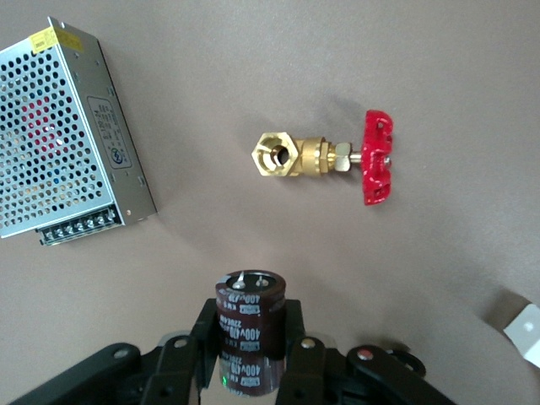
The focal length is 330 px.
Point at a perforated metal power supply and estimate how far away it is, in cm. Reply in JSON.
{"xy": [73, 181], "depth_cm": 20.6}
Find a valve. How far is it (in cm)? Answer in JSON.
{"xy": [282, 155], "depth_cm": 20.6}
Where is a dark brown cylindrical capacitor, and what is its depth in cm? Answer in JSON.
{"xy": [250, 299], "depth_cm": 13.0}
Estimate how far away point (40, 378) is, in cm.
29.5
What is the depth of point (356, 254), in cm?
21.7
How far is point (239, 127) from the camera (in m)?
0.216
